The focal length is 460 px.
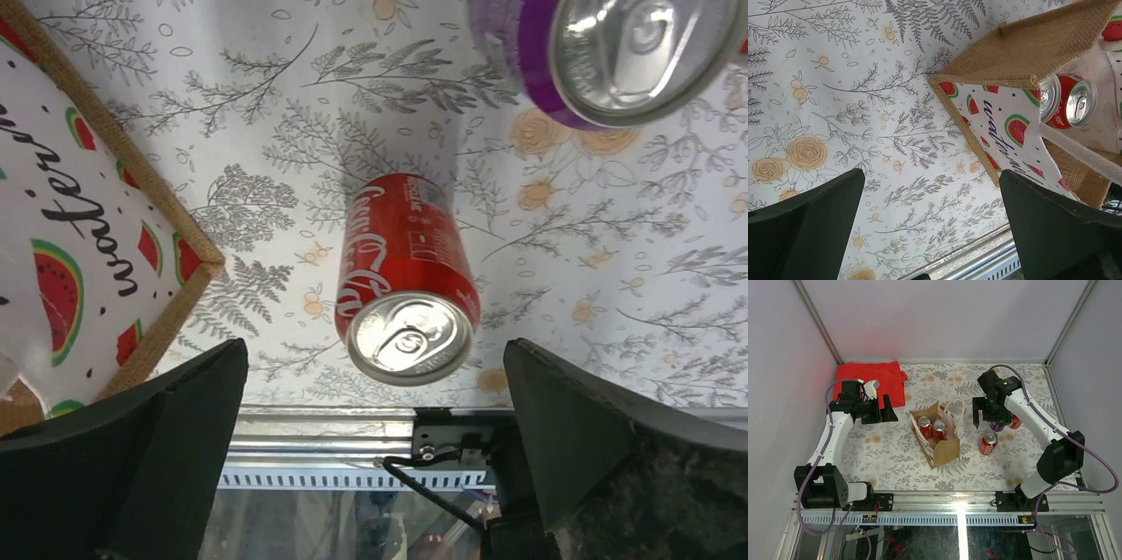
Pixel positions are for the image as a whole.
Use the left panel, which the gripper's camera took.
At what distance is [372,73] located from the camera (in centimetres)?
23.8

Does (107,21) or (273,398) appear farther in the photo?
(273,398)

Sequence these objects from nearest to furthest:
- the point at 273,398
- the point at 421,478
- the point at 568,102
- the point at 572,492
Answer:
the point at 572,492, the point at 568,102, the point at 273,398, the point at 421,478

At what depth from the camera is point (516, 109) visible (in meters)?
0.25

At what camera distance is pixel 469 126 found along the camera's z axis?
25.4cm

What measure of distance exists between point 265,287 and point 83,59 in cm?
16.4

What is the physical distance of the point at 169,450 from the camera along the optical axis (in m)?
0.10

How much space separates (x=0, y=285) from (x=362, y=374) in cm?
25.7

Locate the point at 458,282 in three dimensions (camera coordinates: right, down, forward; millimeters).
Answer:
(33, -1, 190)

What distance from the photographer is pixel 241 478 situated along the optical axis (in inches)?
18.04

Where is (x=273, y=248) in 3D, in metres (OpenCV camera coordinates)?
(-0.069, -0.025, 0.301)

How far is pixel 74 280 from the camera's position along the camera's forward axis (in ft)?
0.61

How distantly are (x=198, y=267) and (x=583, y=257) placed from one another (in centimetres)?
25.4

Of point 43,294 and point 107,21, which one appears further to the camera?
point 107,21

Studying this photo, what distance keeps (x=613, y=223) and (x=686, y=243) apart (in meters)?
0.05

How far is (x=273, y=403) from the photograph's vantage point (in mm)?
394

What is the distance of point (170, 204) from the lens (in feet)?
0.92
